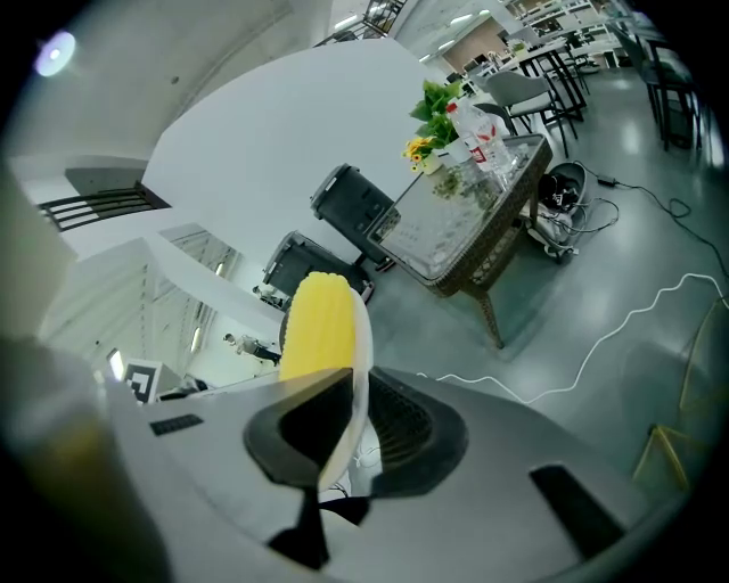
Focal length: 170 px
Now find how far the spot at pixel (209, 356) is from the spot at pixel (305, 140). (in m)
About 5.82 m apart.
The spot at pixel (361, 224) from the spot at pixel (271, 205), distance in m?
The distance is about 1.22 m.
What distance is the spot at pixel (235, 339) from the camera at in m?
3.92 m or so.
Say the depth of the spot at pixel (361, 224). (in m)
That's 1.57 m.
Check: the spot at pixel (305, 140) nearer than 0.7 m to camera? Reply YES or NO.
NO.
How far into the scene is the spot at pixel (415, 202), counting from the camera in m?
About 0.71 m.
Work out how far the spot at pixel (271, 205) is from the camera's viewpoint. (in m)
Maybe 1.85 m.
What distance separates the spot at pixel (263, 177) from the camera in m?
The spot at pixel (263, 177) sits about 1.69 m away.
